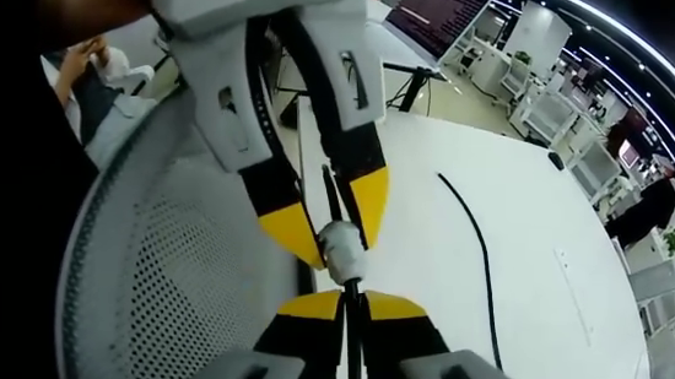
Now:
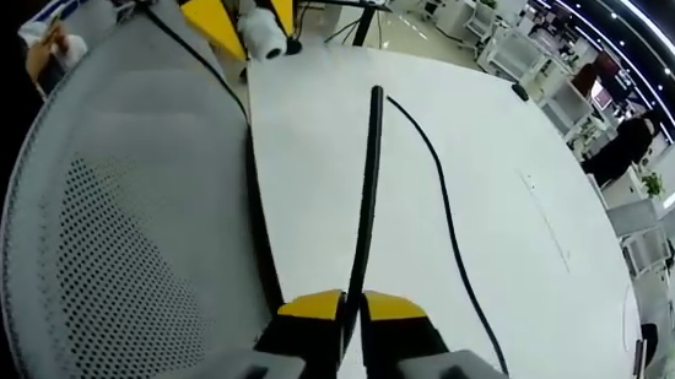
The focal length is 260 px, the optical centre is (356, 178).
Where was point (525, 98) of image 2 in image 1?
[561, 167]
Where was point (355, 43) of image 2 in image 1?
[402, 108]
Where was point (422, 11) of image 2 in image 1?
[459, 65]
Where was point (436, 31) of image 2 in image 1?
[471, 86]
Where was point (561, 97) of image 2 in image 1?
[590, 157]
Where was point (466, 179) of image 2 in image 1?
[507, 262]
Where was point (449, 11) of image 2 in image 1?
[485, 66]
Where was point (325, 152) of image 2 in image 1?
[380, 234]
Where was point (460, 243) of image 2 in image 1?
[497, 326]
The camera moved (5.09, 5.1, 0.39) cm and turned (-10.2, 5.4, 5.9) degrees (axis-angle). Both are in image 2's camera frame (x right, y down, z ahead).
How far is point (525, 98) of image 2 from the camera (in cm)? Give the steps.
Match in image 1: (561, 167)
Lens distortion: too large to triangulate
Depth by eye: about 91.3 cm
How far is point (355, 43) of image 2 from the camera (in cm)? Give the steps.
Match in image 1: (402, 108)
Lens distortion: too large to triangulate
Depth by eye: about 77.9 cm
